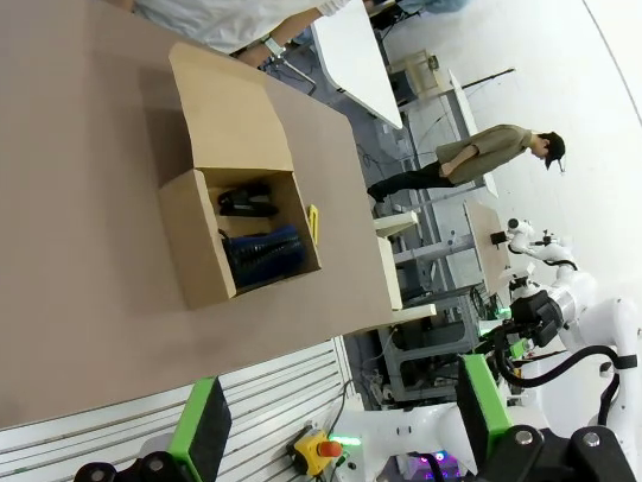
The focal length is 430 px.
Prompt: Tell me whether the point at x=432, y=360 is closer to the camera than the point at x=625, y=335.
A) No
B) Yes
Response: A) No

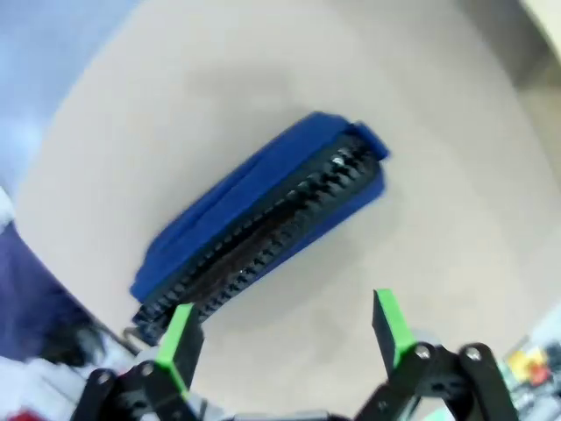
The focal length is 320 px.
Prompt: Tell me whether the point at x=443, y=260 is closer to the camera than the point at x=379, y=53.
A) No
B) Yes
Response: A) No

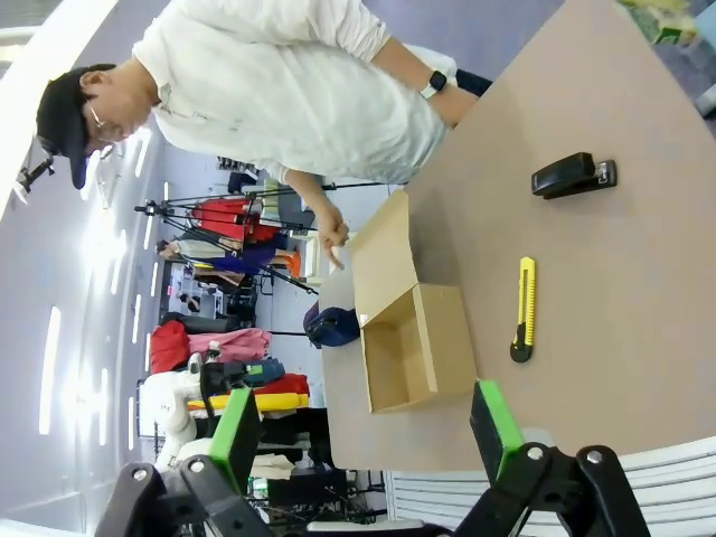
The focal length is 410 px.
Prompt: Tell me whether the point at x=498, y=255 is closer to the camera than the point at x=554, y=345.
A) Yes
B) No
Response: B) No

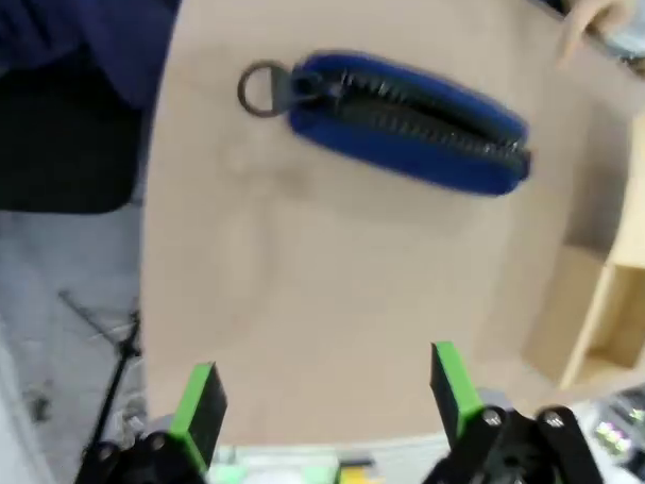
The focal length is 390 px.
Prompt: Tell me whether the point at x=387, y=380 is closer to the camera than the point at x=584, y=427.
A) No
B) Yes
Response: B) Yes

